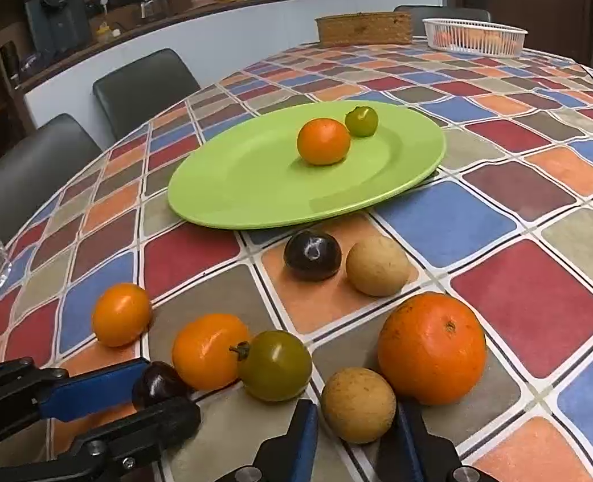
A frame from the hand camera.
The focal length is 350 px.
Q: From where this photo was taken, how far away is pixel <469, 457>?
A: 0.095 metres.
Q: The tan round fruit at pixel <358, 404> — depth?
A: 0.103 metres.
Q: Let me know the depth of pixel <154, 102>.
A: 1.058 metres.
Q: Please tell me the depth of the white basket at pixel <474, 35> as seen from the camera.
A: 0.645 metres.
